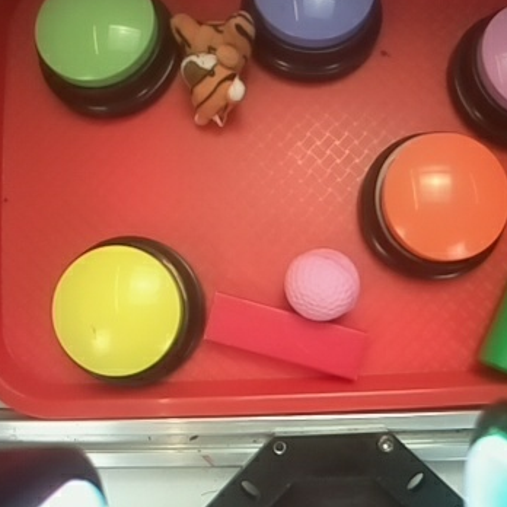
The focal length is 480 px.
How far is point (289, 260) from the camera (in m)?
0.291
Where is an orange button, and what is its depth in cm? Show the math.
Position in the image: (445, 182)
Opposite edges: (445, 133), (445, 261)
Size in pixels = 261 - 133 = 128 px
Actual size ≈ 7.1 cm
Distance from the camera = focal length * actual size / size in pixels = 480 * 7.1 / 128 = 26.6 cm
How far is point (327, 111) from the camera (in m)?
0.296
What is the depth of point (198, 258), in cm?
29.1
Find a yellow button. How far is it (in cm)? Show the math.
Position in the image: (118, 309)
Opposite edges: (81, 364), (153, 256)
Size in pixels = sqrt((153 - 81)^2 + (364 - 256)^2) = 130 px
Actual size ≈ 7.1 cm
Distance from the camera = focal length * actual size / size in pixels = 480 * 7.1 / 130 = 26.2 cm
